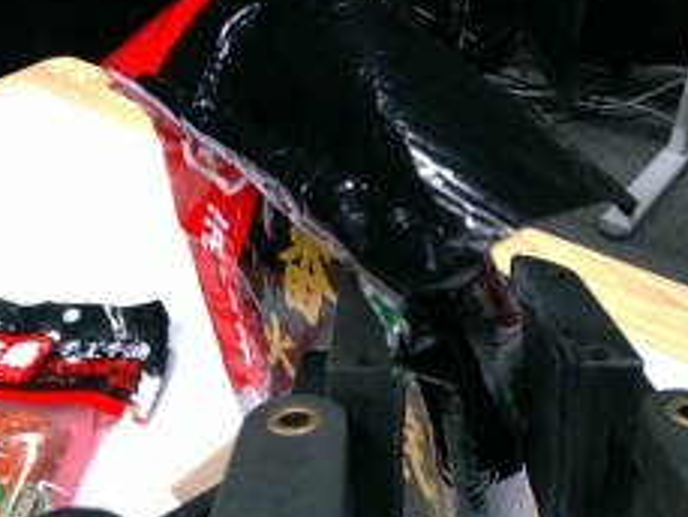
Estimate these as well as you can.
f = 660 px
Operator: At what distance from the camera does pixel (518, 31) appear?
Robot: approximately 201.8 centimetres
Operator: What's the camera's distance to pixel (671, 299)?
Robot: approximately 35.1 centimetres
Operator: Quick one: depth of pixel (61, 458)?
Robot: approximately 28.4 centimetres
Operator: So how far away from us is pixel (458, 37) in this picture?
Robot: approximately 182.6 centimetres
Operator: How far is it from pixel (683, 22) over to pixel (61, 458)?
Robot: approximately 198.2 centimetres
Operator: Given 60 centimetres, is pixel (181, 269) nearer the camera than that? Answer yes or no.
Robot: yes
